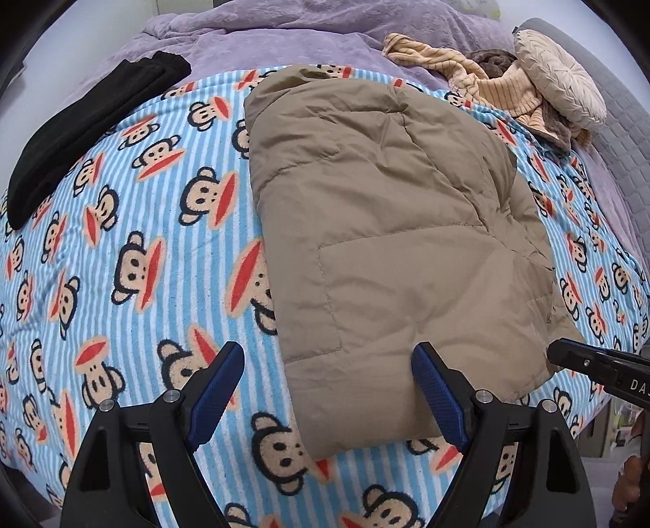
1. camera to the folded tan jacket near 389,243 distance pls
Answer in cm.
Looks like 14.0 cm.
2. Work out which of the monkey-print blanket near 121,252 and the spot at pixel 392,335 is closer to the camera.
The spot at pixel 392,335, it seems.
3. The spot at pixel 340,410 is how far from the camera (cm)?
Approximately 11.8 cm.
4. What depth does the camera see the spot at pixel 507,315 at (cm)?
About 12.7 cm.
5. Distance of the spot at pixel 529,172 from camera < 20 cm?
No.
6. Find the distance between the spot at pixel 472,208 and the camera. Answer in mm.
159 mm from the camera.
